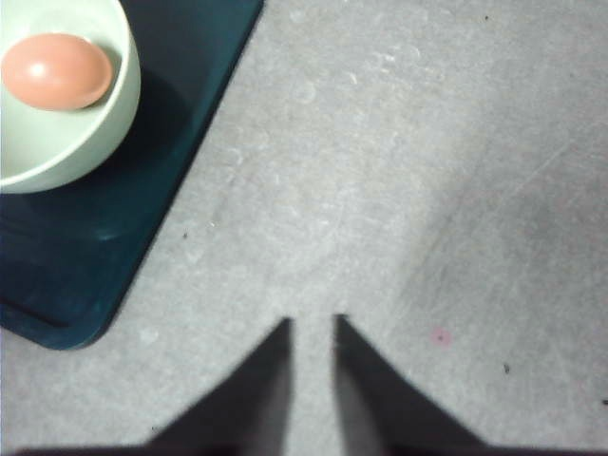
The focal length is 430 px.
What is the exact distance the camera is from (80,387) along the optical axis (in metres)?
0.240

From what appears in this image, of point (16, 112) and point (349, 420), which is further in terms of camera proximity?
point (16, 112)

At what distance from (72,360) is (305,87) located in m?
0.213

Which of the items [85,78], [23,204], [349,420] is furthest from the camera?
[23,204]

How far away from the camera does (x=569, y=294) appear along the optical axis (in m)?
0.240

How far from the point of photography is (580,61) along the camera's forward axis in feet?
0.892

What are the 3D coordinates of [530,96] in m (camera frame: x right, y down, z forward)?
(0.135, -0.081, 0.268)

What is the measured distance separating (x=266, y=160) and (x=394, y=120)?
0.275 ft

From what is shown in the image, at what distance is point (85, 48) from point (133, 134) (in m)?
0.053

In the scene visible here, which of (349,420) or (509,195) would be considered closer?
(349,420)

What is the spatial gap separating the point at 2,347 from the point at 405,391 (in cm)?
25.8

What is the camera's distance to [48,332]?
0.779 ft

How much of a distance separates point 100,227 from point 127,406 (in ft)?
0.337

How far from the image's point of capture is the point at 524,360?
23.4 cm

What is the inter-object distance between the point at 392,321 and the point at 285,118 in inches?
5.52

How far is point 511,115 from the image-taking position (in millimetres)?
266

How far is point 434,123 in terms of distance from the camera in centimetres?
26.7

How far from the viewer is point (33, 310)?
0.246 meters

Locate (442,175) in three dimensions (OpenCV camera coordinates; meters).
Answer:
(0.078, -0.031, 0.259)

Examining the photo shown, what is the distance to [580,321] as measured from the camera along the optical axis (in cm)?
23.7

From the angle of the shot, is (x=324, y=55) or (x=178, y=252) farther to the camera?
(x=324, y=55)

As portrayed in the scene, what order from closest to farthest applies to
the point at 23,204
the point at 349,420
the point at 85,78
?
1. the point at 349,420
2. the point at 85,78
3. the point at 23,204

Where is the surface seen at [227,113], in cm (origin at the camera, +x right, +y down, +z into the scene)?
(-5.4, -7.2, 27.4)
